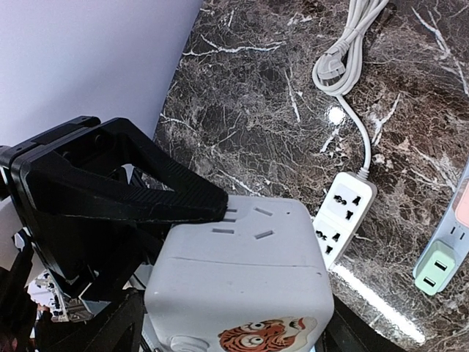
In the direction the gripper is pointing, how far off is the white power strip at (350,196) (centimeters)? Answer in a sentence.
The white power strip at (350,196) lies ahead of the gripper tips, along the gripper axis, by 16.1 cm.
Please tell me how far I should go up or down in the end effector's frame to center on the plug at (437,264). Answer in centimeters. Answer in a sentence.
For the arm to point straight at the plug at (437,264), its up/down shift in the tool frame is 4.9 cm down.
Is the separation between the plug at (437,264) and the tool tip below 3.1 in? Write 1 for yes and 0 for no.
0
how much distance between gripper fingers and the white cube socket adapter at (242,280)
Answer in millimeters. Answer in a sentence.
The gap between the jaw tips and the white cube socket adapter at (242,280) is about 37 mm.
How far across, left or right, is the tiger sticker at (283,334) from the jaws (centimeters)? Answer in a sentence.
I need to move sideways to line up with the tiger sticker at (283,334), and the move is 1.6 cm to the right.
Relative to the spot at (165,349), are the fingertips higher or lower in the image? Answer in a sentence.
The fingertips are higher in the image.
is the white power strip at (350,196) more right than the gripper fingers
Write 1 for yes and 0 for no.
1
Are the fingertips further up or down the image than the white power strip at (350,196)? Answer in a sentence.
In the image, the fingertips appear further down.
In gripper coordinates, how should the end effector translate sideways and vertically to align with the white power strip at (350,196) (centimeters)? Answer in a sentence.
The sideways and vertical offset from the gripper's axis to the white power strip at (350,196) is 13.6 cm to the right and 4.3 cm down.
